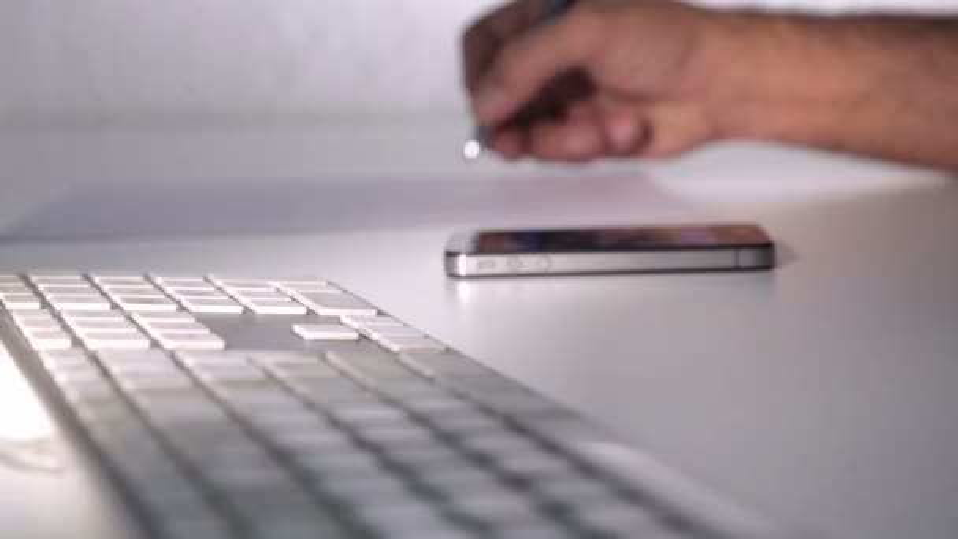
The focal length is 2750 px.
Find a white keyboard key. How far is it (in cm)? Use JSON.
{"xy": [334, 304], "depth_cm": 86.1}
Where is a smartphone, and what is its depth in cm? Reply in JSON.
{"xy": [610, 249], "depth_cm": 98.9}
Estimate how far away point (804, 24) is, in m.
1.099
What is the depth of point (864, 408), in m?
0.753
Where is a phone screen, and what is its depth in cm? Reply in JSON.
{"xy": [618, 238], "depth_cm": 101.3}
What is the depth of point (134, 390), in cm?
71.0
